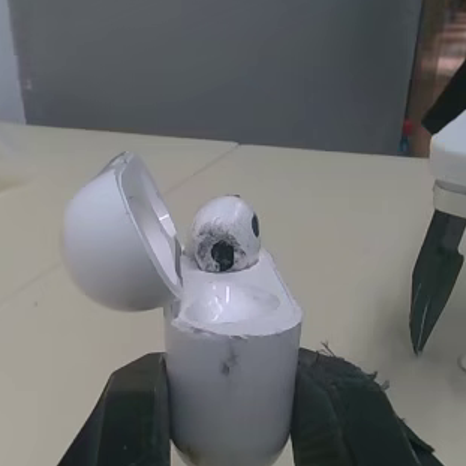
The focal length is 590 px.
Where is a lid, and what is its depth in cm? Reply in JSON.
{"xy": [119, 243], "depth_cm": 8.0}
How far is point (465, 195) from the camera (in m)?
0.19
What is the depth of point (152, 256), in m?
0.08
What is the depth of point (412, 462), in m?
0.07
